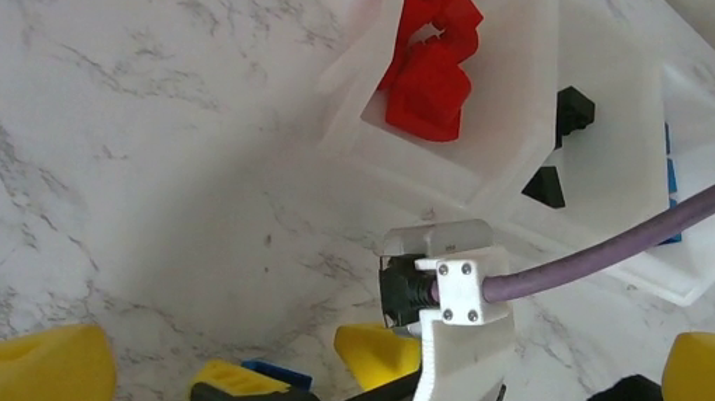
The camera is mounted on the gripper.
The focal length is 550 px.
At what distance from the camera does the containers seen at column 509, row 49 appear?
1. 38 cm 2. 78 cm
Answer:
1
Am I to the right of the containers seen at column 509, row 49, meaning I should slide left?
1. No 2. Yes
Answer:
1
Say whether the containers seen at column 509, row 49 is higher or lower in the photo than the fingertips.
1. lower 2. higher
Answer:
2
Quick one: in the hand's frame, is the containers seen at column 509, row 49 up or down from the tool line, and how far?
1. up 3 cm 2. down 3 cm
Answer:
2
